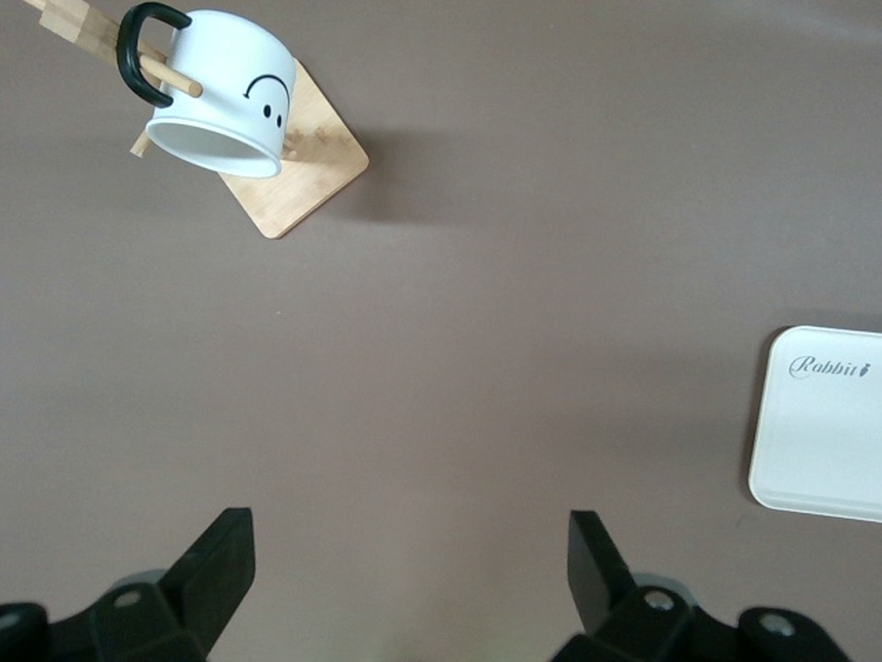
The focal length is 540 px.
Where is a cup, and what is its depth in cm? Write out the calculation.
Position in the image: (228, 131)
Edge pixels: (123, 76), (290, 103)
Size in the image = sqrt((290 - 123)^2 + (103 - 76)^2) = 169 px
Physical size: about 10.8 cm
Depth = focal length * physical size / size in the image = 540 * 10.8 / 169 = 34.5 cm
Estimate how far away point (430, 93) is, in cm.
62.9
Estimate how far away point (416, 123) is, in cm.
63.4
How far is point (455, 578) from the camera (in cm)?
68.9
